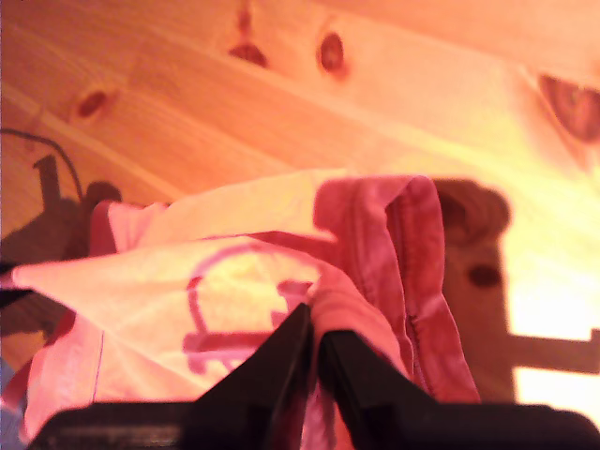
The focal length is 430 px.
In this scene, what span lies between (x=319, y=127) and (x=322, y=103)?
0.014 meters

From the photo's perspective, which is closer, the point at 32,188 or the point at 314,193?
the point at 314,193

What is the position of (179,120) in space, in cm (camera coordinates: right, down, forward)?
(-8.5, -7.1, 28.9)

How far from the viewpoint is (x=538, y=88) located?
0.686 feet

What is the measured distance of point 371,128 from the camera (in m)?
0.238

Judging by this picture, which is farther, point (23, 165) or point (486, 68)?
point (23, 165)

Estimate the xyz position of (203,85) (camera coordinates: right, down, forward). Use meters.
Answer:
(-0.068, -0.093, 0.285)

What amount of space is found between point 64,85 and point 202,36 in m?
0.128

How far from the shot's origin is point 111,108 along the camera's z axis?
1.030ft

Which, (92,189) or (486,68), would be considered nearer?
(486,68)

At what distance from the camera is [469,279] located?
8.29 inches

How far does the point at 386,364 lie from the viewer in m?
0.093

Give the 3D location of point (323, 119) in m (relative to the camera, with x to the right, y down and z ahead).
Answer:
(0.011, -0.062, 0.249)

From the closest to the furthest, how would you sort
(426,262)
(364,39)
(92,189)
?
(426,262), (364,39), (92,189)

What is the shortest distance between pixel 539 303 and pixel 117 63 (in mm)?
315

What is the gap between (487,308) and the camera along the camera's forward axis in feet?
0.676

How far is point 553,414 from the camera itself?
5.5 centimetres

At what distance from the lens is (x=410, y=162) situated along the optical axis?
228mm

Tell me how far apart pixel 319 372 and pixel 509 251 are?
13.3cm

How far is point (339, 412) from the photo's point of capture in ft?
0.299

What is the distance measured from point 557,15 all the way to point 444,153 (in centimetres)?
8.4

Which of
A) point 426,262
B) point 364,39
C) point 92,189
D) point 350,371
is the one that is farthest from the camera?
point 92,189
